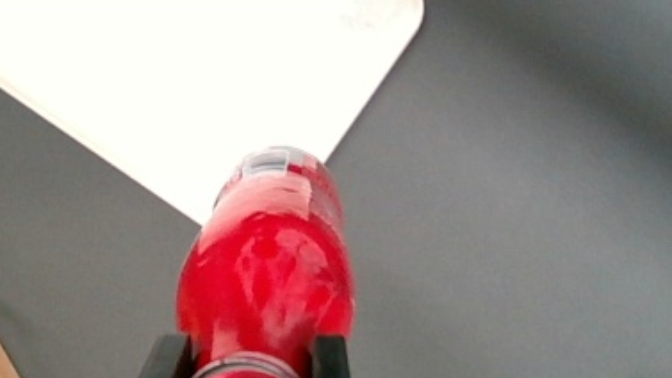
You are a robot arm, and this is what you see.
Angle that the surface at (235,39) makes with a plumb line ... 90 degrees
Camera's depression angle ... 80 degrees
